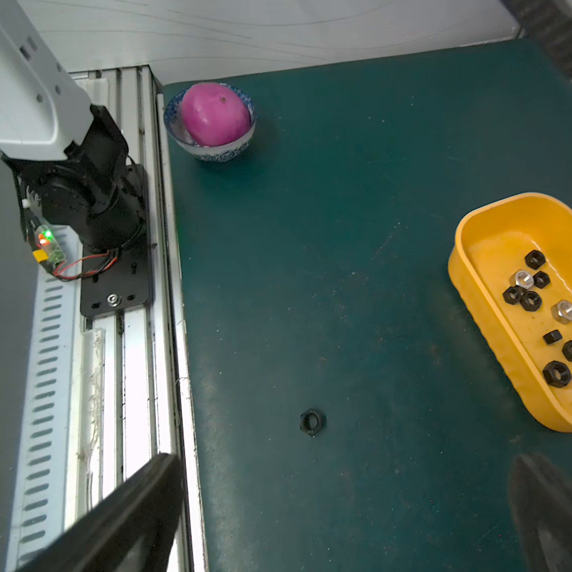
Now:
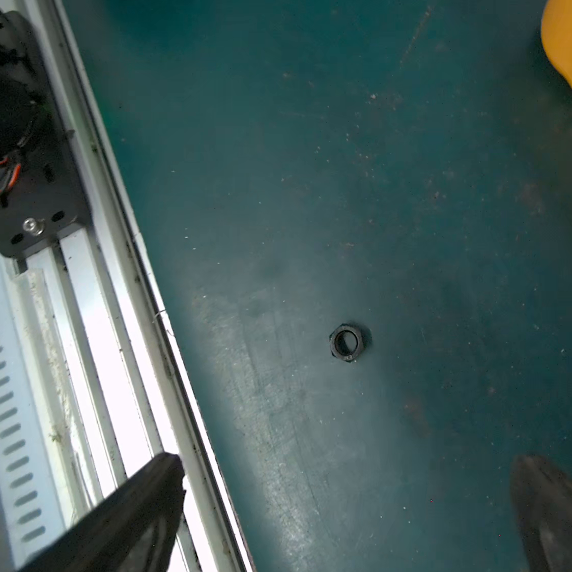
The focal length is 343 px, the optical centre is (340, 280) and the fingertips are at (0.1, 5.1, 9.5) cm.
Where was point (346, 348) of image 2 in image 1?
[309, 426]
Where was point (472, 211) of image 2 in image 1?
[400, 354]
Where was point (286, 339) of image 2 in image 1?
[270, 412]
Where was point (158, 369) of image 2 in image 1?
[171, 419]
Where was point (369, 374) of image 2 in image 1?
[321, 447]
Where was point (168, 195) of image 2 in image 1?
[212, 299]
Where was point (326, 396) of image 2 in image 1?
[289, 457]
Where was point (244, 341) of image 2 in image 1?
[240, 409]
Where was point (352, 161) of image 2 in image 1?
[334, 307]
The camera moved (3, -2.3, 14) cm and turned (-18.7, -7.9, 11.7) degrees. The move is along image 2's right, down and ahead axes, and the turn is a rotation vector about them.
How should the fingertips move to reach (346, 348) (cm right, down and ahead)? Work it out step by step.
Same point in image 1: (309, 426)
Lens distortion: small, but non-square pixels can throw off triangulation
Depth by eye ≈ 22.8 cm
Right of the camera ≈ 0.4 cm
Down from the camera ≈ 4.2 cm
From the fingertips = (right, down, depth) − fingertips = (0.4, 4.2, 22.8) − (0.1, 5.1, 9.5) = (0.3, -0.9, 13.3) cm
Between the fingers? no
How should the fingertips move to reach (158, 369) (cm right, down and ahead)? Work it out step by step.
Same point in image 1: (171, 419)
Lens distortion: small
Without the rotation = (171, 419) rotated by (18.7, 7.9, -11.7) degrees = (254, 319)
Disparity in x = 254 − 158 = 96 px
Pixels from centre = 254 − 340 = -86 px
Depth = (focal length × move right − pixels from centre × move ahead) ÷ disparity = (343 × 3 − (-86) × 14) ÷ 96 = (1029 − (-1204)) ÷ 96 = 2233 ÷ 96 = 23.3 cm
Right of the camera ≈ -12.5 cm
Down from the camera ≈ 5.7 cm
From the fingertips = (right, down, depth) − fingertips = (-12.5, 5.7, 23.3) − (0.1, 5.1, 9.5) = (-12.6, 0.6, 13.8) cm
Between the fingers? no
